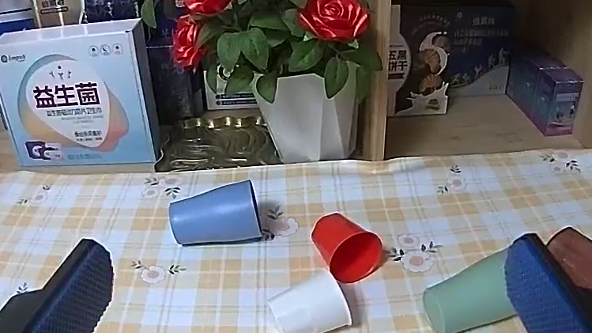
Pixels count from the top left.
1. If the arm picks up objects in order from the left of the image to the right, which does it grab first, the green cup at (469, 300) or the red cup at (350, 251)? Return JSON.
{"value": "the red cup"}
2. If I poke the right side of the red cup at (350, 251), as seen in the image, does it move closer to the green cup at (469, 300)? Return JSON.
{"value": "no"}
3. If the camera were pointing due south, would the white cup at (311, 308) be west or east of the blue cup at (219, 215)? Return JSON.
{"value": "west"}
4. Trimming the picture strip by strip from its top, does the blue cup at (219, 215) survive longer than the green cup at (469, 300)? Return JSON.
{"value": "no"}
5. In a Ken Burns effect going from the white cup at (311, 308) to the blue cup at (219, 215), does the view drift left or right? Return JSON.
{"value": "left"}
